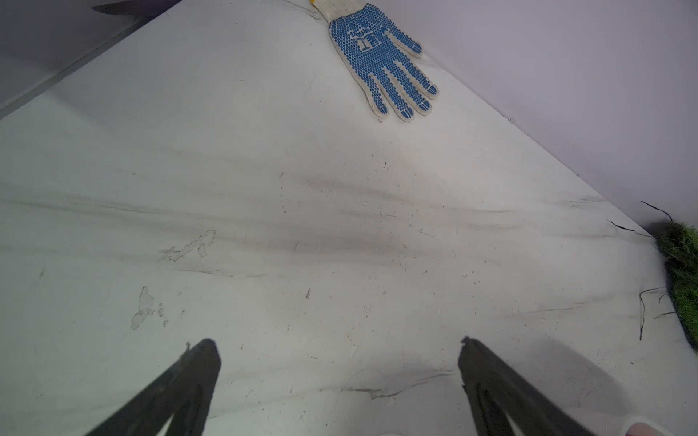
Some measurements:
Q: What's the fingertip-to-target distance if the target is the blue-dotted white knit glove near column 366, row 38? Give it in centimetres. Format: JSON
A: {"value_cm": 39.2}
